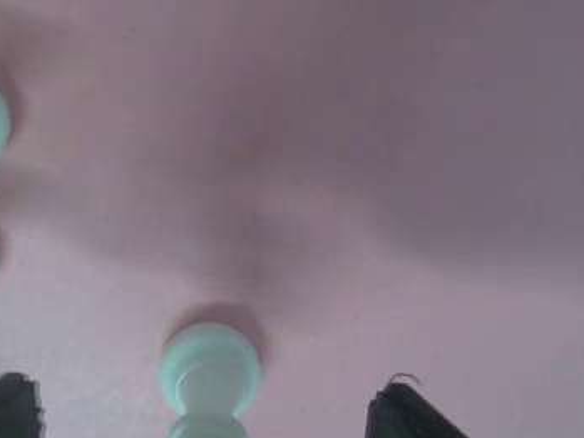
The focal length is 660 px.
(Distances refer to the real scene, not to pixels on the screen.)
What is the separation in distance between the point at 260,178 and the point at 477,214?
0.130ft

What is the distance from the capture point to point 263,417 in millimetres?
132

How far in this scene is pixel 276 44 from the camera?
0.11m

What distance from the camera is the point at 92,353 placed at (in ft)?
0.41

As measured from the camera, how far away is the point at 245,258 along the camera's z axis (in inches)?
4.75

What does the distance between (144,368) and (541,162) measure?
0.08m

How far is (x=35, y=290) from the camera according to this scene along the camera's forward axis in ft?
0.39

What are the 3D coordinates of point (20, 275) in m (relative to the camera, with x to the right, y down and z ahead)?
(-0.050, 0.011, 0.117)

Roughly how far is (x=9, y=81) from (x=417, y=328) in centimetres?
8.7

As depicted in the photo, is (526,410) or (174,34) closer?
(174,34)

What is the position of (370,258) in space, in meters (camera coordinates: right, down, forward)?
(0.014, 0.007, 0.123)

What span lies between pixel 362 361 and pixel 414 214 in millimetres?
31

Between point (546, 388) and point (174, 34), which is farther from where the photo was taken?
point (546, 388)

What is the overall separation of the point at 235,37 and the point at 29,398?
64mm

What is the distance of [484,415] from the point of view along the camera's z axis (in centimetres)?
13.7

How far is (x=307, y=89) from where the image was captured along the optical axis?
112 mm

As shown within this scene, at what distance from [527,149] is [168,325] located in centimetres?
7.2

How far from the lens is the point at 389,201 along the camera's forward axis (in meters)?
0.12

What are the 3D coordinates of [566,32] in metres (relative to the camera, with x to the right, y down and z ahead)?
(0.045, -0.031, 0.113)

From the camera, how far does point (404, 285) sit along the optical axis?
4.95 inches
